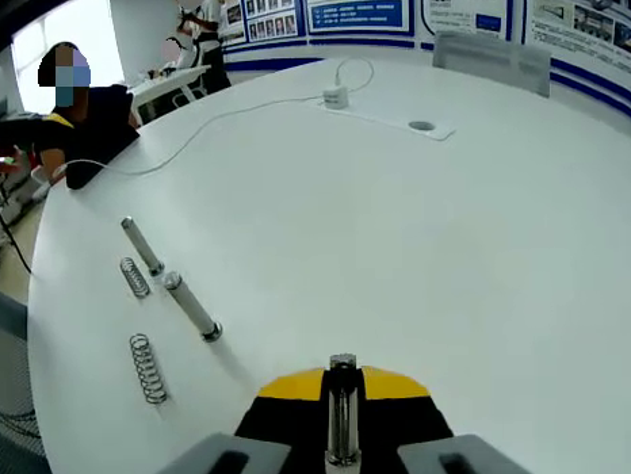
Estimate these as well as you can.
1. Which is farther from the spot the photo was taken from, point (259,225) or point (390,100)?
point (390,100)
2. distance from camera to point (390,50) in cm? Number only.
194.8
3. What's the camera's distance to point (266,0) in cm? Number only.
245.0
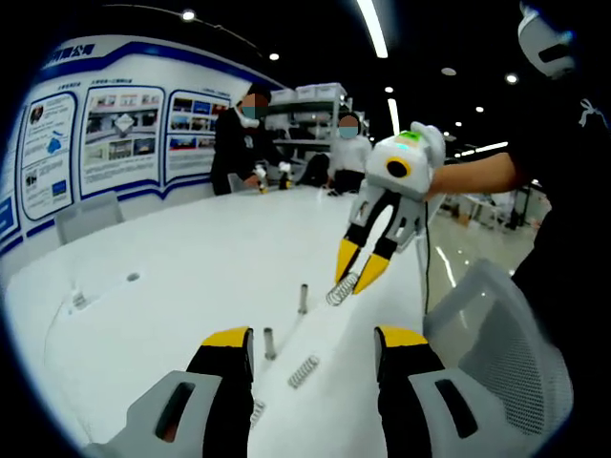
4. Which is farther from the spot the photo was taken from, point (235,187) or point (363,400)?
point (235,187)
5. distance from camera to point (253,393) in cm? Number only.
18.3
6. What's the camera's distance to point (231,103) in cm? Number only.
221.5
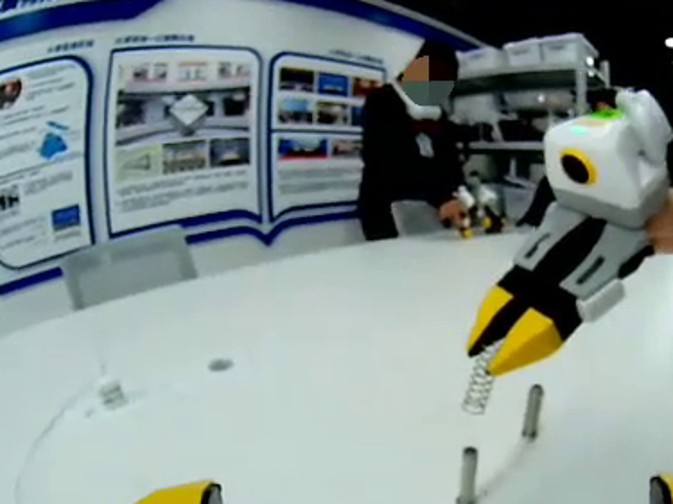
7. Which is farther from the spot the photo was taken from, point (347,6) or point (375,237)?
point (347,6)
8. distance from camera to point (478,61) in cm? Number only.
242.7
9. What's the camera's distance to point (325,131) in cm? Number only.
255.2
